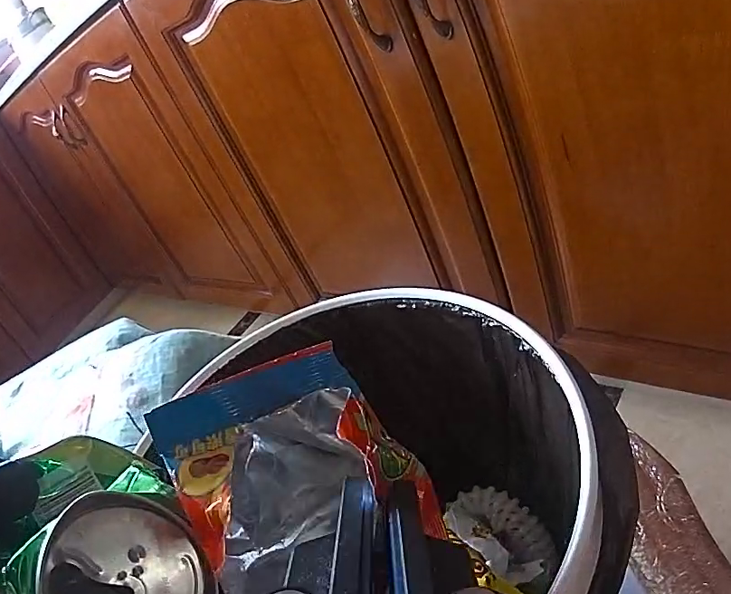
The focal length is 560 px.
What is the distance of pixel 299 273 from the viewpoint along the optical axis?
38.39 inches

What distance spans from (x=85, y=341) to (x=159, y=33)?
46.6 centimetres

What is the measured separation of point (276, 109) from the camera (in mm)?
722

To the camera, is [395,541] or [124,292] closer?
[395,541]

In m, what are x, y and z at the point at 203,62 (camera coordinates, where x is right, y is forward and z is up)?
(-0.230, 0.730, 0.338)

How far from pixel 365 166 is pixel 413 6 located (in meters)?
0.24

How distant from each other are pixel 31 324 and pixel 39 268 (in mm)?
163

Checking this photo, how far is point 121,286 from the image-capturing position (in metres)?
1.56

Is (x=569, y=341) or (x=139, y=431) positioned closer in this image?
(x=139, y=431)

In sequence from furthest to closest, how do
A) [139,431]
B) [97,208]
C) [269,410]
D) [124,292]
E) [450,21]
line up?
[124,292]
[97,208]
[450,21]
[139,431]
[269,410]

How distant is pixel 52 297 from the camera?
1.46 m

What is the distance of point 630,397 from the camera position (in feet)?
2.24

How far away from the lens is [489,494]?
0.877ft

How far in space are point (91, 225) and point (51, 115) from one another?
1.219 feet

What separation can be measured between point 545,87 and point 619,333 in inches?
12.83

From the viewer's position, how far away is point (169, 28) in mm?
708

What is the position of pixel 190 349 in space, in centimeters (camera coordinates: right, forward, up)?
(-11.7, 36.1, -3.4)

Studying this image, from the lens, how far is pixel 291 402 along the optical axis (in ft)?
0.49

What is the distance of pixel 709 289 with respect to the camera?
0.53 meters

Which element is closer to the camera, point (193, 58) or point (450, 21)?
point (450, 21)

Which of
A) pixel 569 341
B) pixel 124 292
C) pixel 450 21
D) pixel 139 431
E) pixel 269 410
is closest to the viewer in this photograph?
pixel 269 410

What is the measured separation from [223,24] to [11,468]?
65.7cm

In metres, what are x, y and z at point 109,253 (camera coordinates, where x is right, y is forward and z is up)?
(-0.717, 1.455, 0.134)
